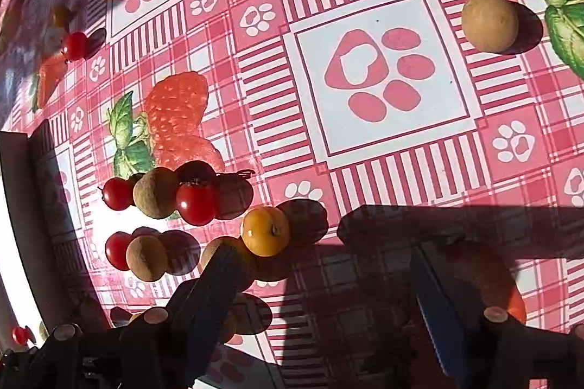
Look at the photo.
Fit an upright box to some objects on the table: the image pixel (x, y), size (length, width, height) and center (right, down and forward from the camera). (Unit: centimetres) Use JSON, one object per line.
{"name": "brown round fruit", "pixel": [154, 194], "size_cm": [2.3, 2.1, 2.3], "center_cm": [-6.5, 0.0, 16.3]}
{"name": "brown round fruit", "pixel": [147, 258], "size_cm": [2.4, 2.1, 2.1], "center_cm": [-7.7, 3.5, 17.2]}

